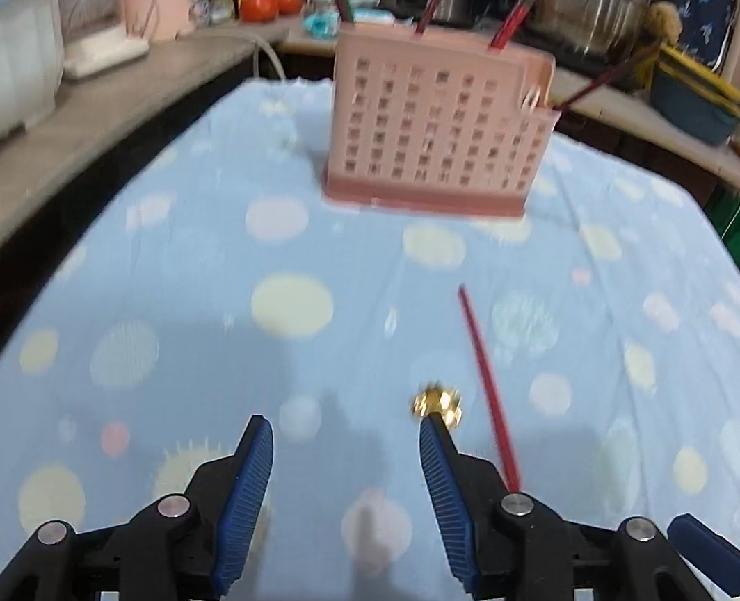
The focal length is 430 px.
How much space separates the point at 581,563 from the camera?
0.063 m

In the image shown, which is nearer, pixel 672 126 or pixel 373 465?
pixel 373 465

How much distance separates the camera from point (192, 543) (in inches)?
2.58

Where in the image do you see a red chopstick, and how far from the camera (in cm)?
(486, 379), 25.3 cm

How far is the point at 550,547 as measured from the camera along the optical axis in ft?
0.207

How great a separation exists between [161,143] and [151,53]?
245mm

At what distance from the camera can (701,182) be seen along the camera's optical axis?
711 mm

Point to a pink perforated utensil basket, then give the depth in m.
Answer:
(437, 132), 0.306 m

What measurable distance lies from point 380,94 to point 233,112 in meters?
0.247

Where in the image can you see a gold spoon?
[437, 402]

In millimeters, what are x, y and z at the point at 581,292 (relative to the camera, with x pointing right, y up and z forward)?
(171, 8, 317)

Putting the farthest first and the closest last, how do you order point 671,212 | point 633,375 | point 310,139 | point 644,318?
point 671,212
point 310,139
point 644,318
point 633,375

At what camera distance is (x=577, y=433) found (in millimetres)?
233

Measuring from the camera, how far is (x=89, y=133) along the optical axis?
335 millimetres

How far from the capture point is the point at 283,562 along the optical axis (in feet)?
0.562

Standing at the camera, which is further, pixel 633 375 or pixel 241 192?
pixel 241 192

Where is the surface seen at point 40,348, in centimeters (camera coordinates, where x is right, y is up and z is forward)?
(-22.0, -3.1, 22.3)

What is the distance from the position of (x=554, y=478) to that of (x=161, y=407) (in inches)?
8.93

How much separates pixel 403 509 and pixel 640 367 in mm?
209

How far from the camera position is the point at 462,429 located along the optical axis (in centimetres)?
23.0
